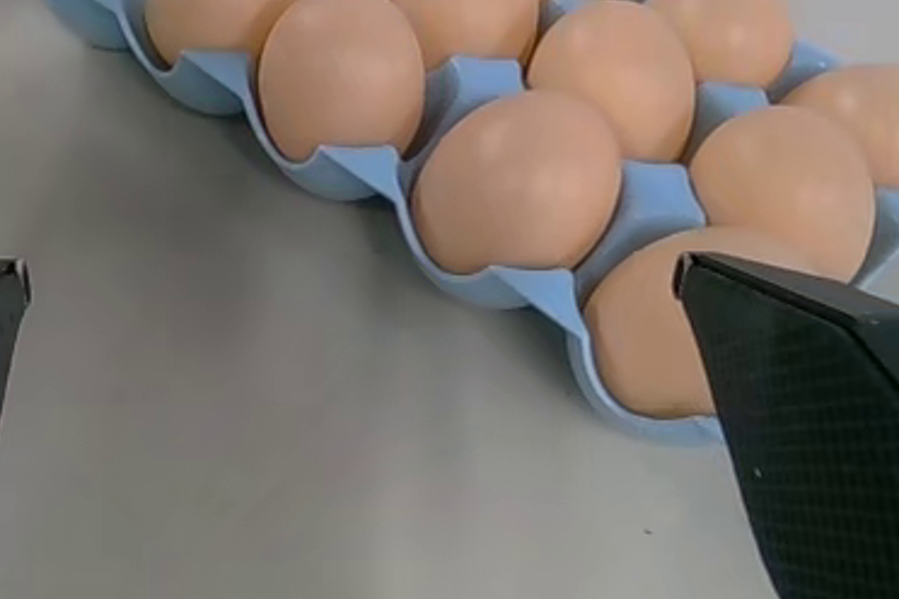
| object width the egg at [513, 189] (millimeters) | 45 |
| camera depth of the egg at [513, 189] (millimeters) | 201 |
